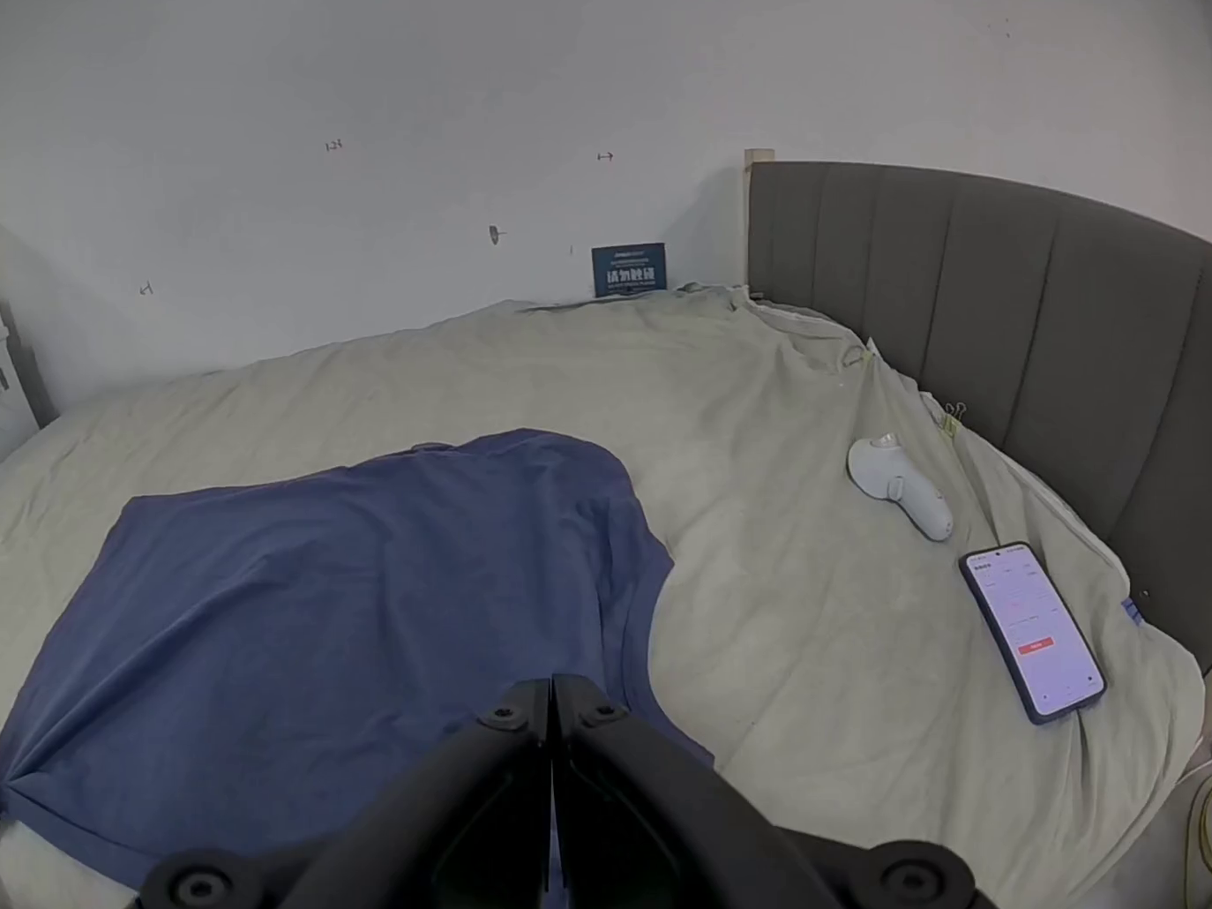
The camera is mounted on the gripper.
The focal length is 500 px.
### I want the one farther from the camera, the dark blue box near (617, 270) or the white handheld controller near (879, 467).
The dark blue box.

